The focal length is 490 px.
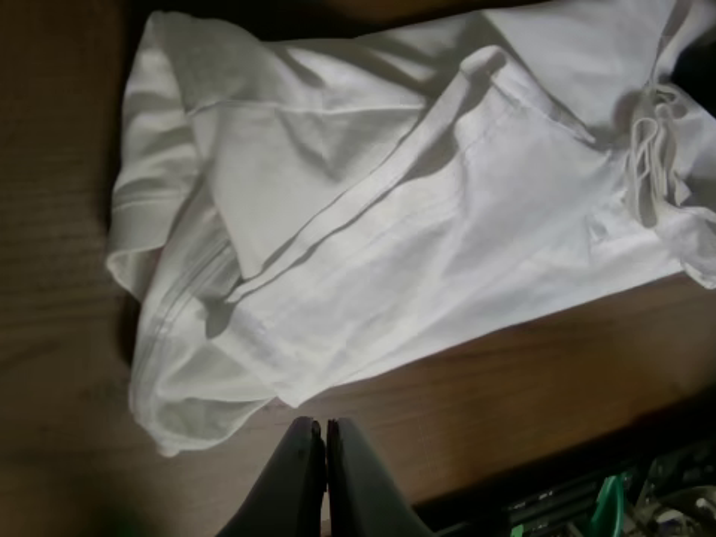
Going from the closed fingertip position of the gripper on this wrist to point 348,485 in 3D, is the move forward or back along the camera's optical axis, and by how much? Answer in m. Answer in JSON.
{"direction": "back", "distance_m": 0.030}

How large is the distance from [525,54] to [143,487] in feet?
0.923

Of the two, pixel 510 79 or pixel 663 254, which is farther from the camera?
pixel 663 254

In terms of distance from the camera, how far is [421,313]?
21.3cm

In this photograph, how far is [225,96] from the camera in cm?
15.8

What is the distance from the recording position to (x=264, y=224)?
17.1 cm

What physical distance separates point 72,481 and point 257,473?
0.317 ft

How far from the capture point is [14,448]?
21.0cm

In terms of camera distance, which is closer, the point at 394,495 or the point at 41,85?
the point at 394,495

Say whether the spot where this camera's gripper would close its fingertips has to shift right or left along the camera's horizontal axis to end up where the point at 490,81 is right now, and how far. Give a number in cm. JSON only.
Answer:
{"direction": "right", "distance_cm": 5.7}

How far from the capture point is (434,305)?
0.214 meters

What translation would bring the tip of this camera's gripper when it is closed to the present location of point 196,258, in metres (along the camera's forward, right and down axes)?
(0.083, -0.053, -0.038)

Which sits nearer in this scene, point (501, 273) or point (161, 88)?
point (161, 88)

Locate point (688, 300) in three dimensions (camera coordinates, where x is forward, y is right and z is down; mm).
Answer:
(368, 241, 24)

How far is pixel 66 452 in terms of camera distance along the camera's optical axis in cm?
22.2

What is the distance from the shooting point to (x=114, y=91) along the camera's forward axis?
0.548 ft

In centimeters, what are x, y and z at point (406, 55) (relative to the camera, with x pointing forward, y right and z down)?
(18.9, 1.8, -8.2)

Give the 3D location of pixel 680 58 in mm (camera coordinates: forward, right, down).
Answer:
(250, 160, -104)

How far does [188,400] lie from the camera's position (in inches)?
8.18

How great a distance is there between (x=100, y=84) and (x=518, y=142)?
0.531 ft

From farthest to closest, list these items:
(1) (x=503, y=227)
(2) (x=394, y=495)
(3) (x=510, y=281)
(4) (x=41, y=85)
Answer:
(3) (x=510, y=281) → (1) (x=503, y=227) → (4) (x=41, y=85) → (2) (x=394, y=495)

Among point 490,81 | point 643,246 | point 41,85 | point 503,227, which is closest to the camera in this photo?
point 41,85

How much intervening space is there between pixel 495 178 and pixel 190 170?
123 mm

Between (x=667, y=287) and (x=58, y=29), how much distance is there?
38.3 cm

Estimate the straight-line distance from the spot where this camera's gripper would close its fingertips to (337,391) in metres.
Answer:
0.181

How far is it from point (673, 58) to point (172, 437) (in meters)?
0.299

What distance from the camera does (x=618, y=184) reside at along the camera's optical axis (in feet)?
0.781
